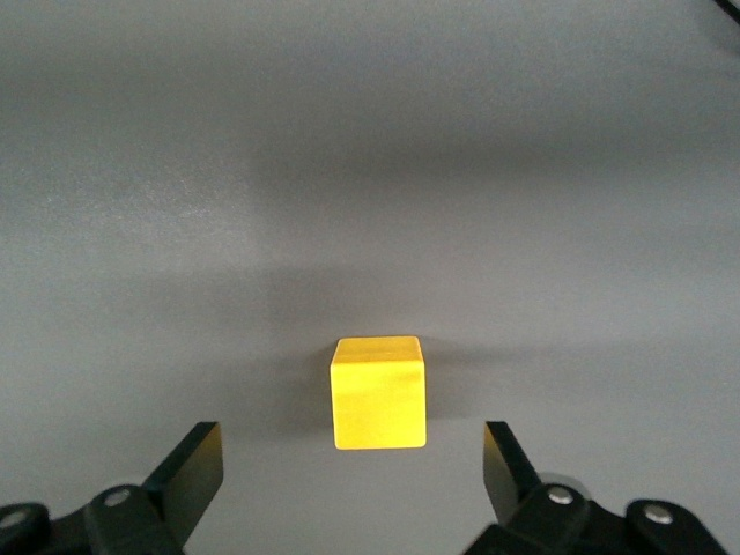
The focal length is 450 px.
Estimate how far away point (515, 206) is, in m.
0.271
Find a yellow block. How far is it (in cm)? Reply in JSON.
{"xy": [378, 399], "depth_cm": 23.7}
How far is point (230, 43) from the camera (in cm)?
25.9
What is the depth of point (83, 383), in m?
0.294
